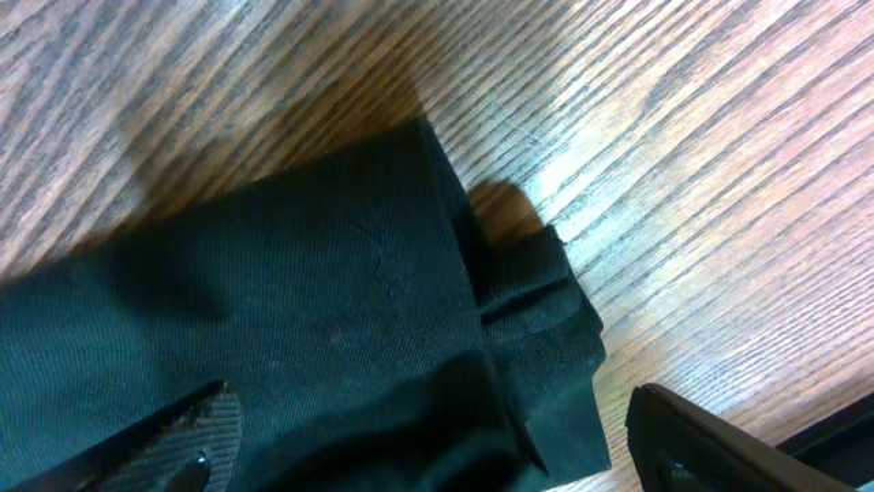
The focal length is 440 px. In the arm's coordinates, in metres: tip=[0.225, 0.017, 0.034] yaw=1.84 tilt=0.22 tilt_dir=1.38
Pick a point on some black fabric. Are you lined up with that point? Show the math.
Black fabric: at (322, 291)
Going straight down, the gripper lands at: (412, 323)
Gap right in the image ≈ -0.022 m
Gap up in the image ≈ 0.011 m
Image right, in the arm's axes = (cos(yaw), sin(yaw)) = (cos(1.84), sin(1.84)) = (-0.266, 0.964)
Image up, in the arm's axes = (-sin(yaw), cos(yaw)) = (-0.964, -0.266)
Move = gap right × image right + gap up × image up = -0.022 × (-0.266, 0.964) + 0.011 × (-0.964, -0.266) = (-0.005, -0.024) m
Target = tip + move = (0.225, 0.017) + (-0.005, -0.024) = (0.220, -0.007) m
Distance to move = √((-0.005)² + (-0.024)²) = 0.025 m
Lined up (within 0.02 m)? 0.025 ≥ 0.02, so no
